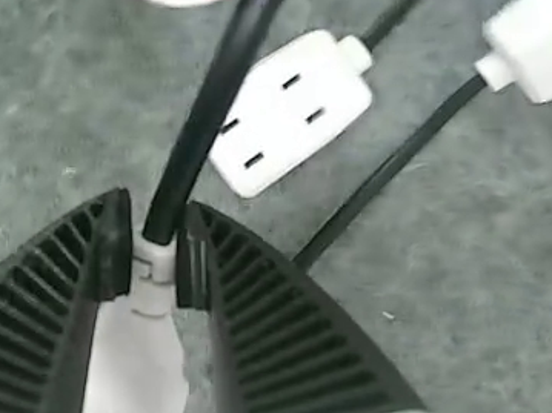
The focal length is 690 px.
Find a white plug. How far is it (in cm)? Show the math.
Position in the image: (306, 91)
Edge pixels: (212, 162), (366, 49)
Apparent span = sqrt((366 - 212)**2 + (162 - 49)**2) = 191 px
Physical span ~ 5.9 cm
Distance from the camera = focal length * physical span / apparent span = 690 * 5.9 / 191 = 21.3 cm
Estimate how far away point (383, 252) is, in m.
0.223
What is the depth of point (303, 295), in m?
0.104
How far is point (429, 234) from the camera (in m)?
0.225
